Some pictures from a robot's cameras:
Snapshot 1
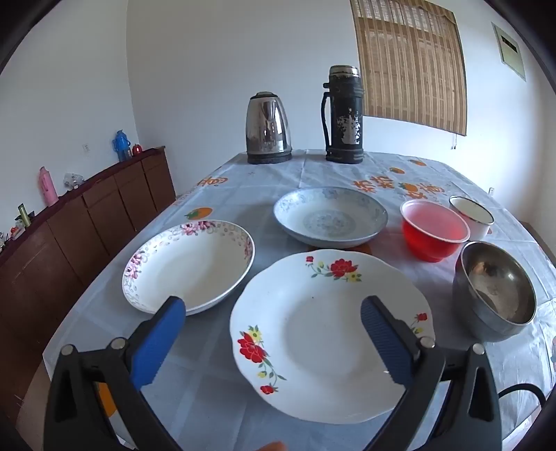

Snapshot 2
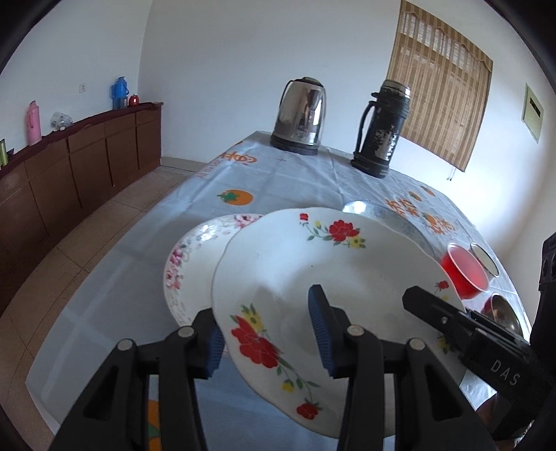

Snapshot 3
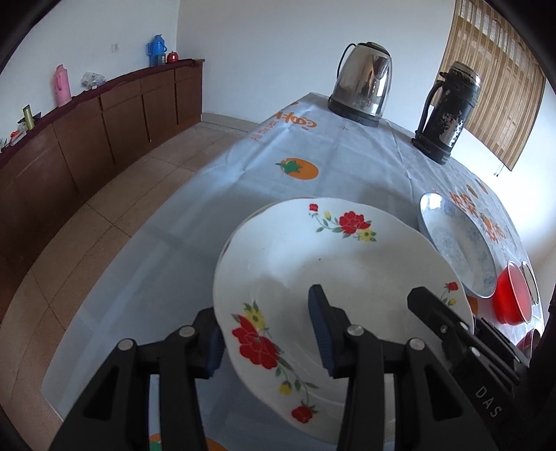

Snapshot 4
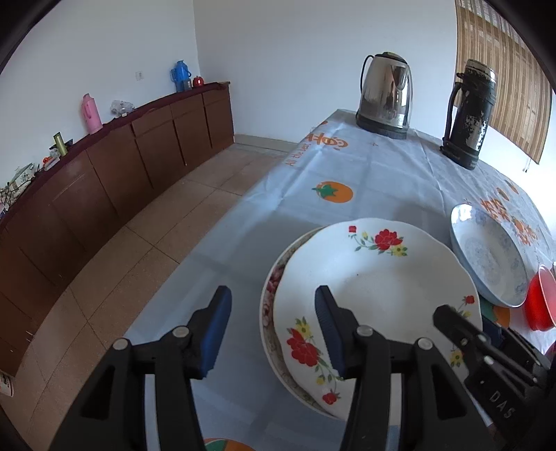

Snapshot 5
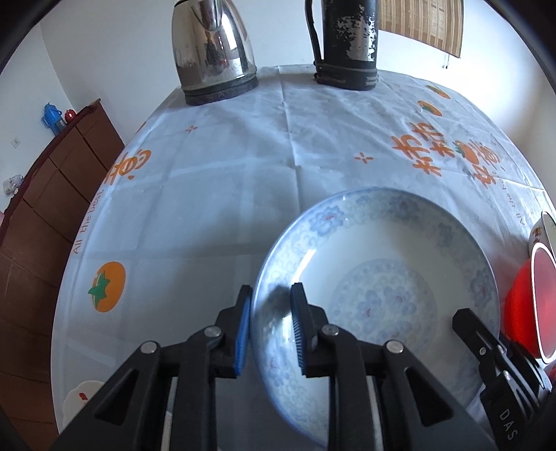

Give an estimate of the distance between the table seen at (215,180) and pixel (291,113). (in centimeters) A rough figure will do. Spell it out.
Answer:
sixteen centimetres
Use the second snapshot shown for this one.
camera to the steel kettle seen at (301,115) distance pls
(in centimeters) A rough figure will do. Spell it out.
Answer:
fifty-six centimetres
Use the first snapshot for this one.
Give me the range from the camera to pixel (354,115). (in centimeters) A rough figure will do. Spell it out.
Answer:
fifty-four centimetres
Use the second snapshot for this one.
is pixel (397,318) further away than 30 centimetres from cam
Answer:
no
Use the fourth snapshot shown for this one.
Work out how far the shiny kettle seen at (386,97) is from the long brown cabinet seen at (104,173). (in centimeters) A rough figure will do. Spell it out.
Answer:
one hundred seventy centimetres
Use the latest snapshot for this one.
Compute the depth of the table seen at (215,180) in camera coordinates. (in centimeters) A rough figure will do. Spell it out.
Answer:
twenty-one centimetres
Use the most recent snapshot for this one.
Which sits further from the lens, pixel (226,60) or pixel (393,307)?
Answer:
pixel (226,60)
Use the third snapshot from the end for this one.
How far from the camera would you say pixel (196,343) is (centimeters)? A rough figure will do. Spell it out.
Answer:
seven centimetres
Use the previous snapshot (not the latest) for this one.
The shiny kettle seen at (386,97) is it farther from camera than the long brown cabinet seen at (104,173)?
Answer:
no
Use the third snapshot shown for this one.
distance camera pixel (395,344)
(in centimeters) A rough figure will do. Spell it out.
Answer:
seven centimetres
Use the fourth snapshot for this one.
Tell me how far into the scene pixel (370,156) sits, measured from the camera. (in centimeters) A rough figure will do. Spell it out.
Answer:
thirty-seven centimetres
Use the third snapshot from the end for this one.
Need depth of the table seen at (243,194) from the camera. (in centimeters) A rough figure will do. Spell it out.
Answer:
twenty-three centimetres
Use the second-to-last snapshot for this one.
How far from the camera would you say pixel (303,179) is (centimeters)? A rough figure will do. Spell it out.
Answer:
thirty centimetres
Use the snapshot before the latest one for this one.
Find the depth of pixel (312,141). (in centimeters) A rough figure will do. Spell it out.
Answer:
forty centimetres
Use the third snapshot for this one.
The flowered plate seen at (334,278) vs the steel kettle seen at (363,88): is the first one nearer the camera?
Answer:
yes
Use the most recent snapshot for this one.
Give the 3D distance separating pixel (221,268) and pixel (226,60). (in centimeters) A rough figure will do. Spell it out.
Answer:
thirty-seven centimetres
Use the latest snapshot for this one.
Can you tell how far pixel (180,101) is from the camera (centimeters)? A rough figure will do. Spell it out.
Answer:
thirty-six centimetres
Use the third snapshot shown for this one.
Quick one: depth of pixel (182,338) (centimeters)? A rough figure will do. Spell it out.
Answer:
seven centimetres
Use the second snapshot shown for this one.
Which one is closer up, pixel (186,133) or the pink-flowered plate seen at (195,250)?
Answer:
the pink-flowered plate seen at (195,250)
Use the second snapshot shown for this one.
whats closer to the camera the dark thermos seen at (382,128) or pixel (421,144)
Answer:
the dark thermos seen at (382,128)
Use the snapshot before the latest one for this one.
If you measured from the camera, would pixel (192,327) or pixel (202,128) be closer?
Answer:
pixel (192,327)
